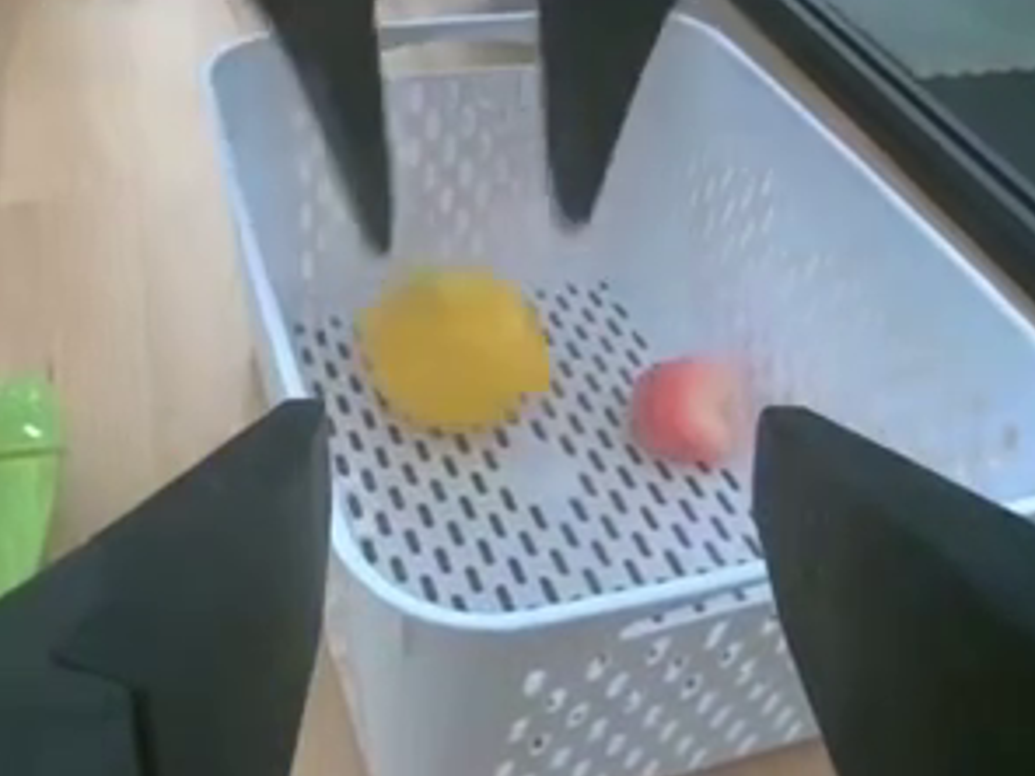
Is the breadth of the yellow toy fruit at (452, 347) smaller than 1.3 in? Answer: No.
